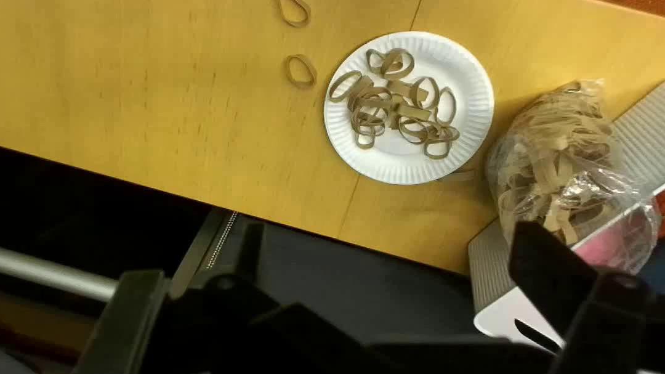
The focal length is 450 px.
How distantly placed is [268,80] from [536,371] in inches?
23.85

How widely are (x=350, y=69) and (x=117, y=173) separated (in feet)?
1.503

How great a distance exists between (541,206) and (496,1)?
249 mm

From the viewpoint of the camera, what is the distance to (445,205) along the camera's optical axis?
729 millimetres

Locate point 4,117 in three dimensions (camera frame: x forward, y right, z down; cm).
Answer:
(75.1, -56.3, -12.0)

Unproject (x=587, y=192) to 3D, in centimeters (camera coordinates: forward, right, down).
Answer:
(49.0, 26.8, 0.6)

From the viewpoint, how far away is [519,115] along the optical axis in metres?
0.609

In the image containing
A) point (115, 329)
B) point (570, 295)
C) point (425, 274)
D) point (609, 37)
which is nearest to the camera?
point (115, 329)

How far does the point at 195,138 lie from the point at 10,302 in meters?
0.750

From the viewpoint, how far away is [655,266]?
2.054 feet

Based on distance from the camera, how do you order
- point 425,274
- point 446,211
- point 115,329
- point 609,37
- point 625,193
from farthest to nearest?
point 425,274 → point 446,211 → point 609,37 → point 625,193 → point 115,329

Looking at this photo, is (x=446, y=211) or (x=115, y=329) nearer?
(x=115, y=329)

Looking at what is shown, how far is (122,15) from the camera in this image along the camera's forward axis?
24.49 inches

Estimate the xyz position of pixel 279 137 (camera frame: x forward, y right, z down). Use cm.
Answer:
(70.1, -8.2, -7.7)

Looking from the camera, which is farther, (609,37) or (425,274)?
(425,274)

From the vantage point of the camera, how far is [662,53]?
56.3 cm

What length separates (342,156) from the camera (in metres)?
0.693

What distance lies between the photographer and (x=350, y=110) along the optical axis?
652 mm

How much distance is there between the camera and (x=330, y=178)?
73.1 cm

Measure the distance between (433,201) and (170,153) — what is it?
440 millimetres

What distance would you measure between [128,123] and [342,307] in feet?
1.530

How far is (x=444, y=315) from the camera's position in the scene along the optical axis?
79.3cm

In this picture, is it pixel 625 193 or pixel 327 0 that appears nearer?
pixel 625 193
